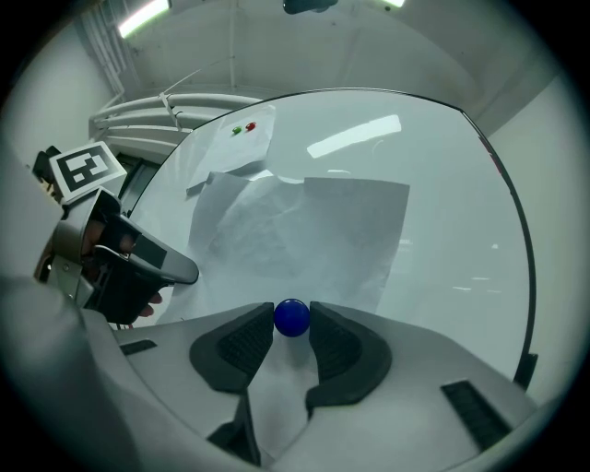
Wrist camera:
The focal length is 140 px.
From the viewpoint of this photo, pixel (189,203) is 238 mm away.
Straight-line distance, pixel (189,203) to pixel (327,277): 287 mm.
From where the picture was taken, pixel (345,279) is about 112 mm away.
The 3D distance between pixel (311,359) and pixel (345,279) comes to 75 mm.
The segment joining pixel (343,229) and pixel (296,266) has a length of 57 mm.
